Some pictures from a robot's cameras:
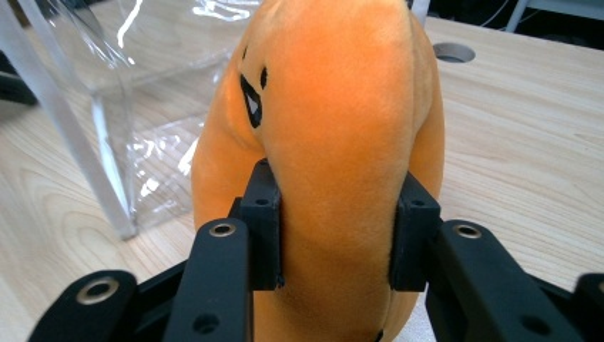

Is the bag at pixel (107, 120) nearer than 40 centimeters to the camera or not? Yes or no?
Yes
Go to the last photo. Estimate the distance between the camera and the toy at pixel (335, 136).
Its depth is about 7.0 centimeters.
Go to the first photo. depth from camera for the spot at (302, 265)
8.1 centimeters from the camera.
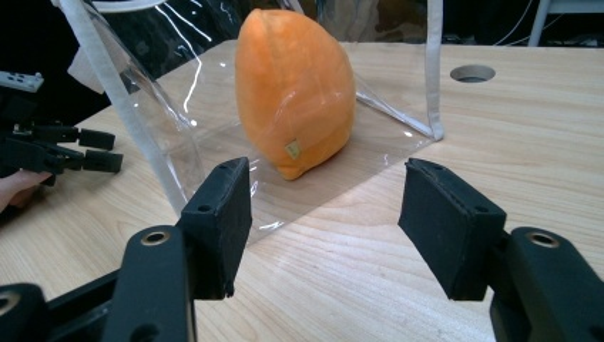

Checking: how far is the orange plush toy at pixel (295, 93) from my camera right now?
Roughly 24.0 centimeters.
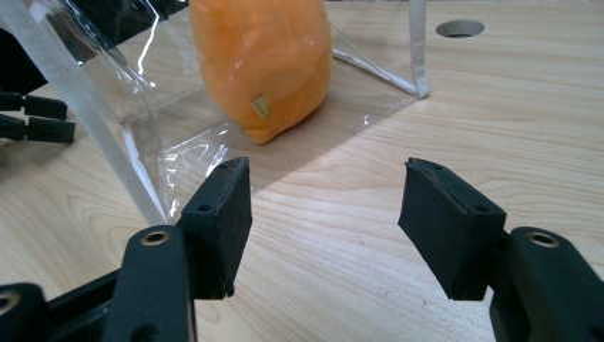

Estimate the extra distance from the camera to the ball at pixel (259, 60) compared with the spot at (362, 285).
Roughly 4.2 centimeters farther from the camera.
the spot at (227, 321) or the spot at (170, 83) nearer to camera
The spot at (227, 321), I think.
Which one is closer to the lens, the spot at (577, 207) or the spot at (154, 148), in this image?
It's the spot at (577, 207).
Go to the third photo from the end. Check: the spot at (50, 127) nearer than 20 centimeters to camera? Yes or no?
No
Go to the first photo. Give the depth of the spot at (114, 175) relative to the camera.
It's 24.3 centimeters away.
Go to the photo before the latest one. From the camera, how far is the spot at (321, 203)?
The spot at (321, 203) sits about 27.2 centimeters away.
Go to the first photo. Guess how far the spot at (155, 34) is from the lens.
Its depth is about 42.3 centimeters.
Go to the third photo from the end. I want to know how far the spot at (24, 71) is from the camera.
Somewhere near 13.5 centimeters.
